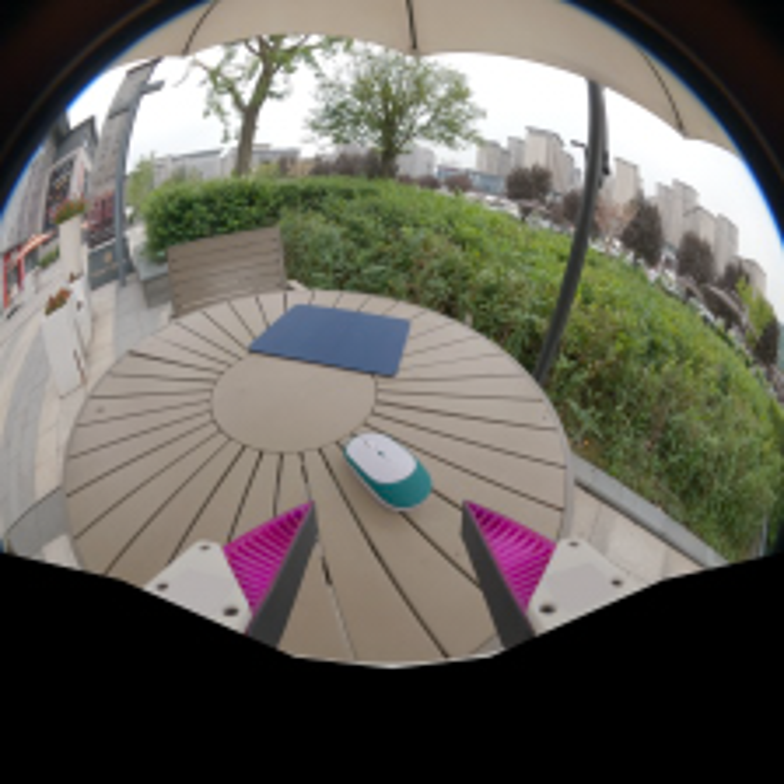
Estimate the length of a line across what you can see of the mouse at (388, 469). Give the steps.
Real size: about 5.0 cm
Edges: (370, 488), (405, 453)
Size in the image = sqrt((405 - 370)^2 + (488 - 453)^2) = 49 px
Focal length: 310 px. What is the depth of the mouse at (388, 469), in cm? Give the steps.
Depth = focal length * real size / size in the image = 310 * 5.0 / 49 = 31.6 cm
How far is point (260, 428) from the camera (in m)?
0.345
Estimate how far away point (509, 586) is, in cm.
7.7
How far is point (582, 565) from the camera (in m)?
0.075
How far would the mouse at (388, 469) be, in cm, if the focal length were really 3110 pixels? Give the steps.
Depth = focal length * real size / size in the image = 3110 * 5.0 / 49 = 317.3 cm
